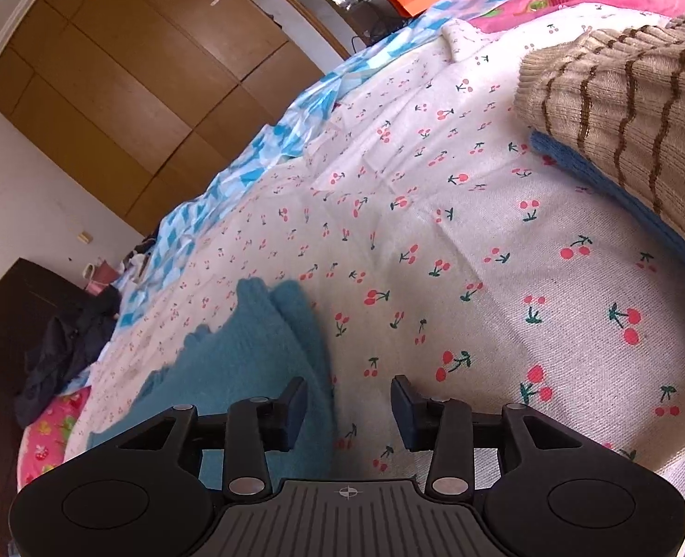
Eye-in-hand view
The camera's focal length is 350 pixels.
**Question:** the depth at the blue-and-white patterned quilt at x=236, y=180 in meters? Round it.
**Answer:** 0.7 meters

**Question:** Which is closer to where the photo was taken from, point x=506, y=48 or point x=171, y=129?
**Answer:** point x=506, y=48

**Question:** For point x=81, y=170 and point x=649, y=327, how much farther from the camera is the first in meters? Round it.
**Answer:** 1.7 meters

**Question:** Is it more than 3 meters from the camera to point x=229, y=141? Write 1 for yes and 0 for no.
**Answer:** 0

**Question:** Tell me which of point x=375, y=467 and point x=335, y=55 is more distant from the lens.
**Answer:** point x=335, y=55

